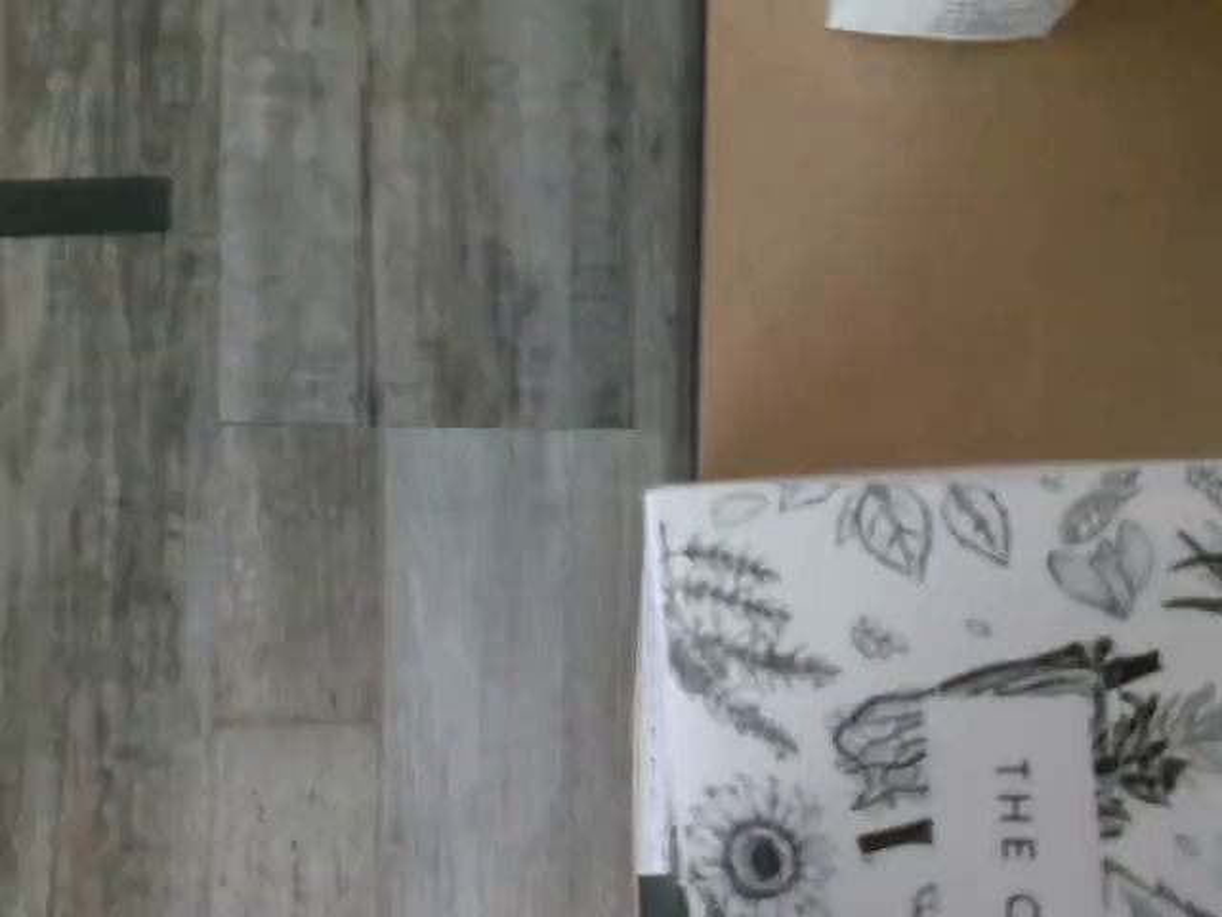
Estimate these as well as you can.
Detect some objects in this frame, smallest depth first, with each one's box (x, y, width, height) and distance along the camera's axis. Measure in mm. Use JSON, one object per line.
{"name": "brown cardboard box", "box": [701, 0, 521, 478], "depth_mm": 307}
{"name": "black tape strip", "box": [0, 178, 172, 59], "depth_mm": 378}

